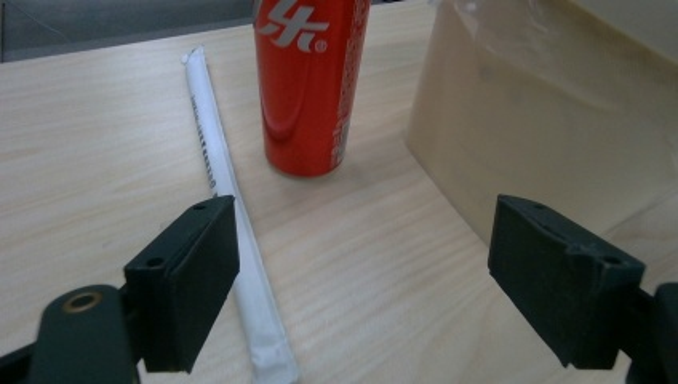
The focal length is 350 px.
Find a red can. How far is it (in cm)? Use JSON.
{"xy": [309, 31], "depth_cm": 16.2}
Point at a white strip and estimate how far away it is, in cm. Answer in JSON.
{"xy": [272, 356], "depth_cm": 16.6}
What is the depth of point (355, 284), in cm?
19.4
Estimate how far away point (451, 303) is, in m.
0.193
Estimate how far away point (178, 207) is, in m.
0.212
